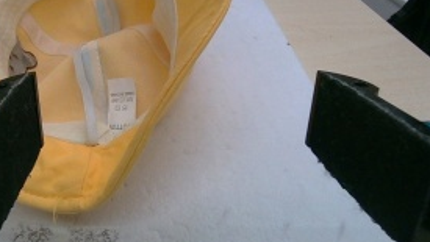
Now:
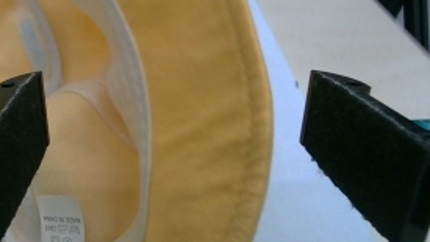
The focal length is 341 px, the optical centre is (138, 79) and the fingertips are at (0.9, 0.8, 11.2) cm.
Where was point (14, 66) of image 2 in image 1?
[89, 30]
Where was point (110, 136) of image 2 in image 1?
[154, 53]
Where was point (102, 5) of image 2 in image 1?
out of view
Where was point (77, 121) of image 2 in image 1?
[133, 43]
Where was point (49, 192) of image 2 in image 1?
[115, 76]
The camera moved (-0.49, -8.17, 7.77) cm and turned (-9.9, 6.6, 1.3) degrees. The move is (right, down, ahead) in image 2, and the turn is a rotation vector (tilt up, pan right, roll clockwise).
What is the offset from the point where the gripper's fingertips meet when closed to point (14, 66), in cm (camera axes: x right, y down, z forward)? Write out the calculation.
In image 1: (89, 30)
Lens distortion: small
Without the rotation = (89, 30) rotated by (9.9, -6.6, -1.3) degrees = (43, -33)
Disparity in y = -33 − 66 = -99 px
Pixels from centre = -33 − 79 = -112 px
Depth = (focal length × move down − pixels from centre × move ahead) ÷ disparity = (341 × (-8.17) − (-112) × 7.77) ÷ (-99) = (-2785.97 − (-870.24)) ÷ (-99) = -1915.73 ÷ (-99) = 19.4 cm
Right of the camera = (x − centre x) × depth ÷ focal length = (14 − 138) × 19.4 ÷ 341 = -7.1 cm
Down from the camera = (y − centre y) × depth ÷ focal length = (66 − 79) × 19.4 ÷ 341 = -0.7 cm
Offset = (right, down, depth) − fingertips = (-7.1, -0.7, 19.4) − (0.9, 0.8, 11.2) = (-8.0, -1.5, 8.2) cm
Would the fingertips close on that exact spot? no
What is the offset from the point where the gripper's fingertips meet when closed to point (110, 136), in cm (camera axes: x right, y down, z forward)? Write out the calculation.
In image 1: (154, 53)
Lens distortion: small
Without the rotation = (154, 53) rotated by (9.9, -6.6, -1.3) degrees = (113, -8)
Disparity in y = -8 − 136 = -144 px
Pixels from centre = -8 − 79 = -87 px
Depth = (focal length × move down − pixels from centre × move ahead) ÷ disparity = (341 × (-8.17) − (-87) × 7.77) ÷ (-144) = (-2785.97 − (-675.99)) ÷ (-144) = -2109.98 ÷ (-144) = 14.7 cm
Right of the camera = (x − centre x) × depth ÷ focal length = (110 − 138) × 14.7 ÷ 341 = -1.2 cm
Down from the camera = (y − centre y) × depth ÷ focal length = (136 − 79) × 14.7 ÷ 341 = 2.5 cm
Offset = (right, down, depth) − fingertips = (-1.2, 2.5, 14.7) − (0.9, 0.8, 11.2) = (-2.1, 1.7, 3.5) cm
Would the fingertips close on that exact spot? no
